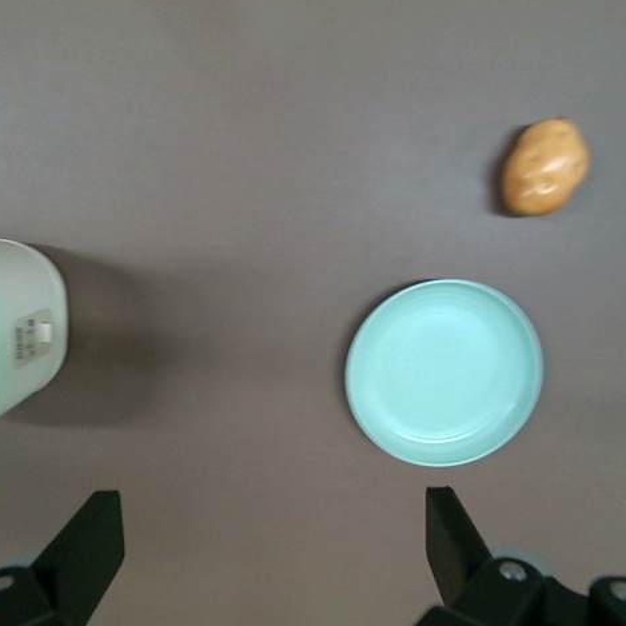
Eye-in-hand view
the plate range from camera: 21 in.
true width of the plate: 8 in.
